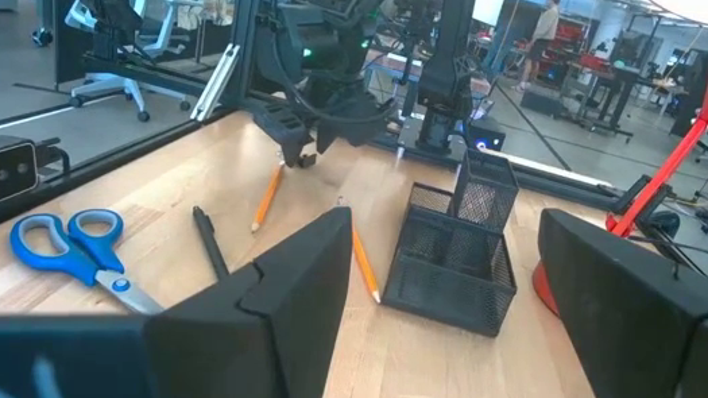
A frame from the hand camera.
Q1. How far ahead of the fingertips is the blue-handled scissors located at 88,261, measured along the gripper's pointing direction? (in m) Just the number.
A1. 0.193

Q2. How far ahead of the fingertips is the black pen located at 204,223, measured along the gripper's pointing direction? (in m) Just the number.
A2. 0.278

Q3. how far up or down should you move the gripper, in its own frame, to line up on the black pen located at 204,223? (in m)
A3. down by 0.151

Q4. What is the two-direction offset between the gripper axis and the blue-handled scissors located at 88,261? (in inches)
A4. left by 9.9, down by 5.4

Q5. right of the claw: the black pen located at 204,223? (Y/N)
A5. N

